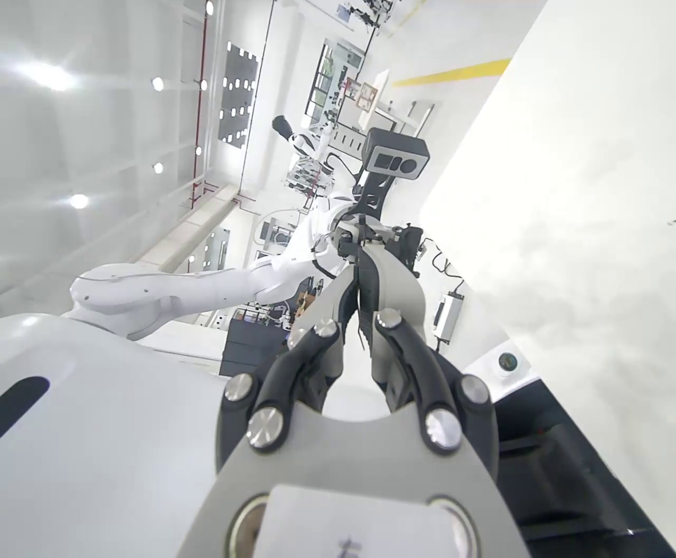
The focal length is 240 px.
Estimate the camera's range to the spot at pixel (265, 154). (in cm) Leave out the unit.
655.4
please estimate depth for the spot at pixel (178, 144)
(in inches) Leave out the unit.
230.8
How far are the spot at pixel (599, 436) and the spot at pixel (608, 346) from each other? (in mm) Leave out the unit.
88
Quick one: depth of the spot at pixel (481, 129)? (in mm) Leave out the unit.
547
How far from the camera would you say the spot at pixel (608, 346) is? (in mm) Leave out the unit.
246
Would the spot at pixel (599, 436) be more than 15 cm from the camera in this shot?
yes
